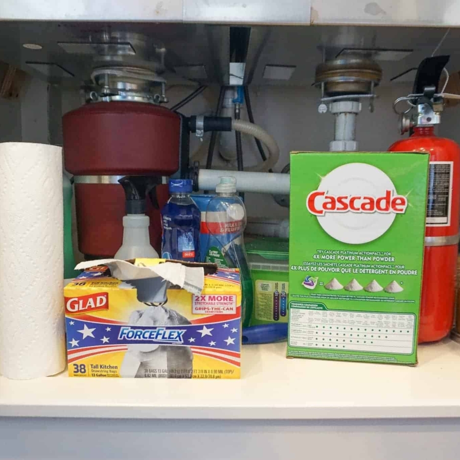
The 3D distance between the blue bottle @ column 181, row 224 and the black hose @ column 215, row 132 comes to 352 mm.
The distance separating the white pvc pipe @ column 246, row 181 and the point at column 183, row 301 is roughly 323 mm.
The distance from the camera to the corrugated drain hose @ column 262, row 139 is 1266 mm.
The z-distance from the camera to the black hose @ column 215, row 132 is 1358 mm.
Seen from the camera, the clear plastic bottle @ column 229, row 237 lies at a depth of 1039 mm.
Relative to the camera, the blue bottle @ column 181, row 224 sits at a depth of 1065 mm.
